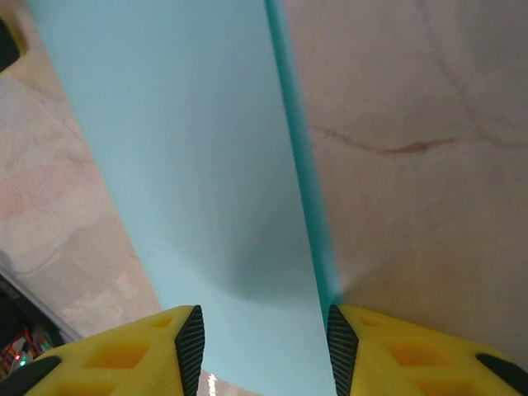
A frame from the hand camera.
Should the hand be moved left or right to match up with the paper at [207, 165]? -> left
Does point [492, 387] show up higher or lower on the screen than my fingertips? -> lower
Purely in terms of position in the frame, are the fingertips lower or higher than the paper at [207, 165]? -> lower
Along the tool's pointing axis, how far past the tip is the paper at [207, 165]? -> 0.9 in
